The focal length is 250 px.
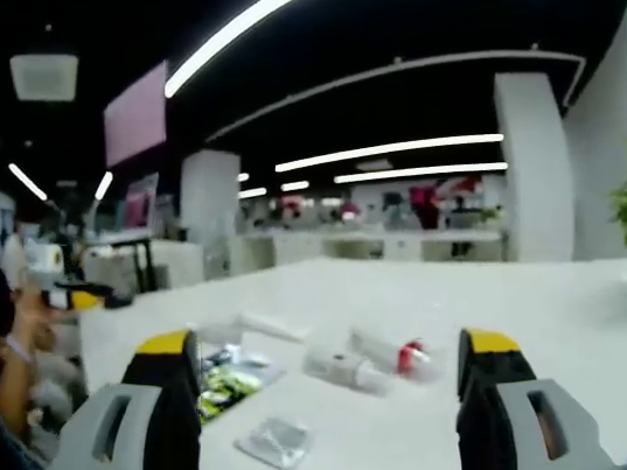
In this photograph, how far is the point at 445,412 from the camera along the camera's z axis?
199mm

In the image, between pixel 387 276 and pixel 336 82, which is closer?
pixel 387 276

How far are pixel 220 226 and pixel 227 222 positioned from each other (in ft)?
0.566

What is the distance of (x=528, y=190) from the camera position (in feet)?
6.040

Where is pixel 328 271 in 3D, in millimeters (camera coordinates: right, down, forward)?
(63, 153, 1042)

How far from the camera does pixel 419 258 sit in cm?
234.2

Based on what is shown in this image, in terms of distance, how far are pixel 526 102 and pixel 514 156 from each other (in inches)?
28.36

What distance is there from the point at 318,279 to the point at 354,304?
31.2 centimetres

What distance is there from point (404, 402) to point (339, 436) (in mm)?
95

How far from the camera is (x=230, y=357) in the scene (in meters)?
0.349

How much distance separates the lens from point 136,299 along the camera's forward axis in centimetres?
59.3

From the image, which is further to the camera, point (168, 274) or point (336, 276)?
point (168, 274)

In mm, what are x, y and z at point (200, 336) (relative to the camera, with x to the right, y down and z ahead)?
(-217, 193, 408)

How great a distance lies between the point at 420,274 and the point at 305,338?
22.87 inches

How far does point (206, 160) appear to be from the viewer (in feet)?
14.289

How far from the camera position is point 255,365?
33.3cm

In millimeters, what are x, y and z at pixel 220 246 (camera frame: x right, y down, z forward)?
(-1685, 217, 4251)

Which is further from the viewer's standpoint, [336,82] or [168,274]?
[336,82]

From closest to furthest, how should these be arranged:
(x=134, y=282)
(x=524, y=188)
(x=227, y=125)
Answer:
1. (x=134, y=282)
2. (x=524, y=188)
3. (x=227, y=125)

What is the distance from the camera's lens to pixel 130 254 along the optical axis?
1474mm

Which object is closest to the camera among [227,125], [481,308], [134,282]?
[481,308]

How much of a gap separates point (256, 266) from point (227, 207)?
5.046 ft

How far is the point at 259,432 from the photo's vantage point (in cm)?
19.3
